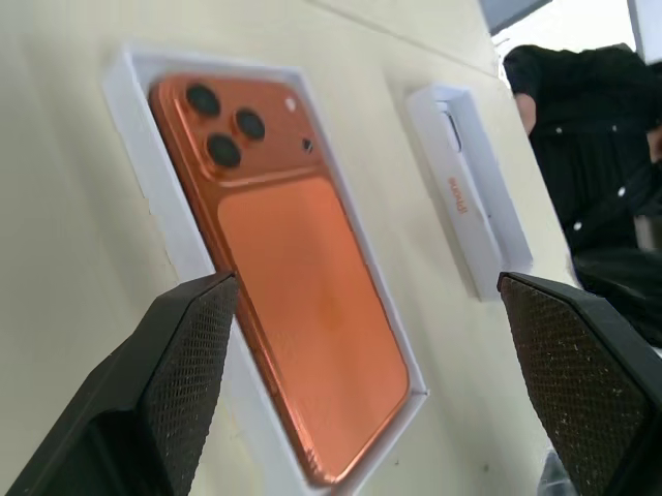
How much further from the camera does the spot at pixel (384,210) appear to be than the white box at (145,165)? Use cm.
Relative to the camera, the spot at pixel (384,210) is deeper than the white box at (145,165) by 12.6 centimeters.

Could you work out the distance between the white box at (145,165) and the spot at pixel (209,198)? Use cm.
The actual distance between the white box at (145,165) and the spot at pixel (209,198) is close to 2.4 centimeters.

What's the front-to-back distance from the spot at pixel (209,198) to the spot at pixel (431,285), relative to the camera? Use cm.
The difference in camera distance, the spot at pixel (431,285) minus the spot at pixel (209,198), is 14.3 centimeters.

